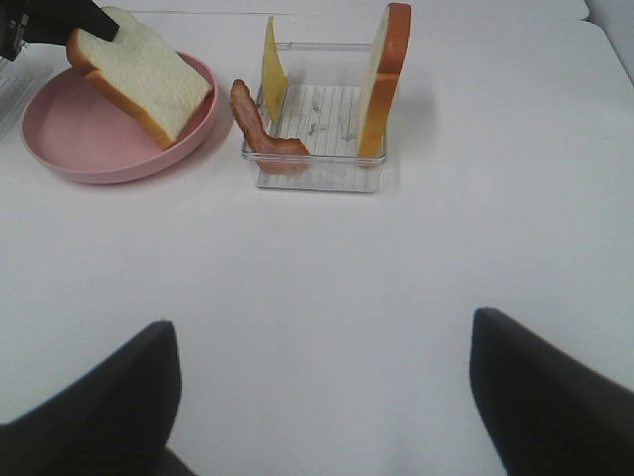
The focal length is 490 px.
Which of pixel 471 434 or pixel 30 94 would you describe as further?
pixel 30 94

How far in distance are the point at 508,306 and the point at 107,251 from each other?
34.4 cm

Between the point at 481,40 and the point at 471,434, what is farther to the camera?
the point at 481,40

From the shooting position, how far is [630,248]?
0.426 metres

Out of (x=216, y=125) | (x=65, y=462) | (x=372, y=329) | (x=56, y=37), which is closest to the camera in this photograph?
(x=65, y=462)

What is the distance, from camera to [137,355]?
0.319 ft

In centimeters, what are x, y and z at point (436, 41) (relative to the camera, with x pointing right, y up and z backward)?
(15.3, 22.9, -63.9)

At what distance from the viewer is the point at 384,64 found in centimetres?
41.8

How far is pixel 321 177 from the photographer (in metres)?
0.468

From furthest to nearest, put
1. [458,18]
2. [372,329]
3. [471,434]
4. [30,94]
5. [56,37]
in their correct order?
[458,18], [30,94], [56,37], [372,329], [471,434]

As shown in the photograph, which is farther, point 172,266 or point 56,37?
point 56,37

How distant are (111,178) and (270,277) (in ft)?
0.620

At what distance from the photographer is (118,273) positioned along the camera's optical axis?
1.403 feet

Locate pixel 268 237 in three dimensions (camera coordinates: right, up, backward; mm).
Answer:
(-43, -16, -447)

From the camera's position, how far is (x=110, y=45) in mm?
475

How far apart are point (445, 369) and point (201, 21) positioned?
0.565m

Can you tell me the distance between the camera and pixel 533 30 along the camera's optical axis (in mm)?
647

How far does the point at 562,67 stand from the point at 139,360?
24.81 inches

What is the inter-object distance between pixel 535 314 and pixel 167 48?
44.1 centimetres

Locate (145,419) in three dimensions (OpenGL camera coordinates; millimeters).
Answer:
(-34, -39, -98)

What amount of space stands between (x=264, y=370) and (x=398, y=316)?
0.112 meters

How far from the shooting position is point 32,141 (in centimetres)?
51.1

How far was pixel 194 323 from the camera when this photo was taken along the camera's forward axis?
0.394 meters
